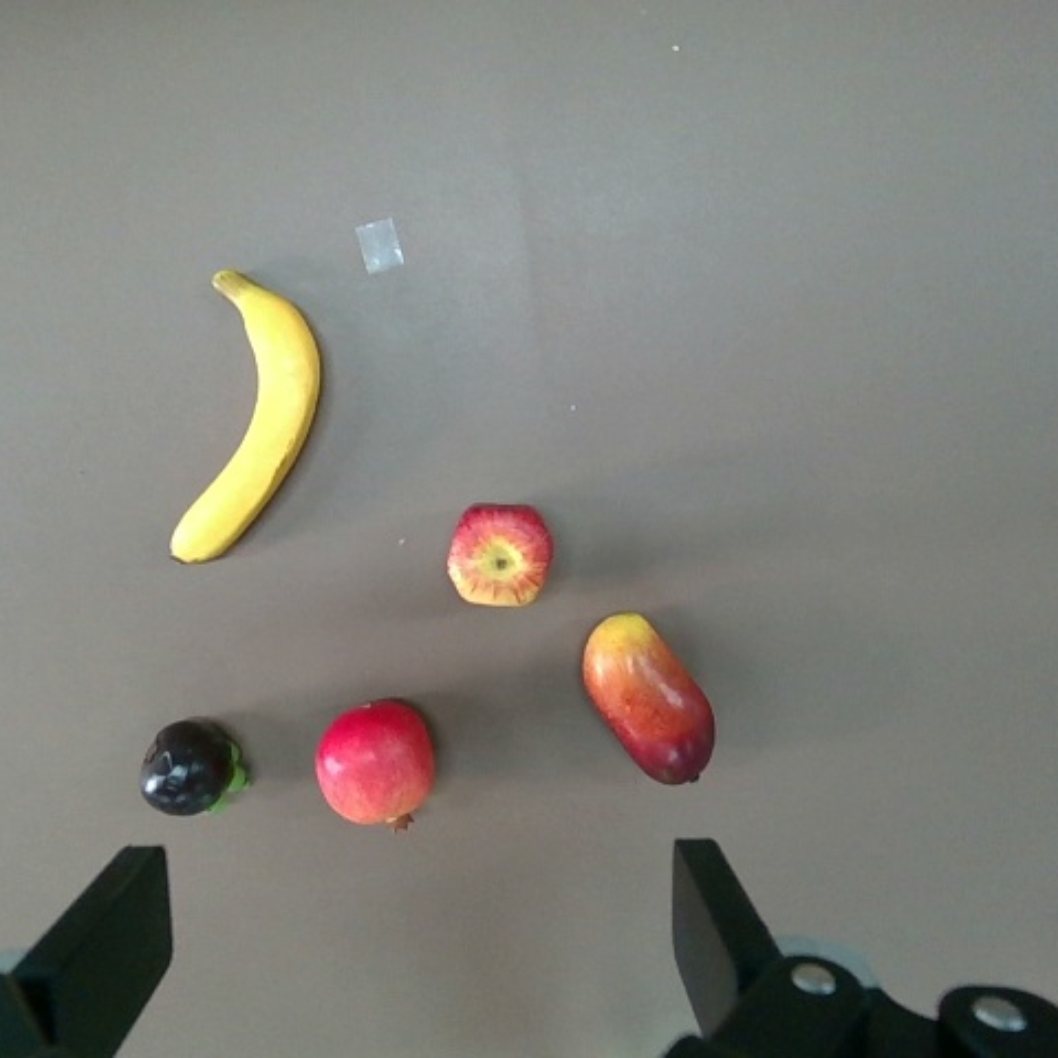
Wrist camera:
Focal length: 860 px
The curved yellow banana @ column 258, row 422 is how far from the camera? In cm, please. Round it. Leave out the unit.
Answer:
53
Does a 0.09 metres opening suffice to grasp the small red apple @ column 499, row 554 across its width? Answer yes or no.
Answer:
yes
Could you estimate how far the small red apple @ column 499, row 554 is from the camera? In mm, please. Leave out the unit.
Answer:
516
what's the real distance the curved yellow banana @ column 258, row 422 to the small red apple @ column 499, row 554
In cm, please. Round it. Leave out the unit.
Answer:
17
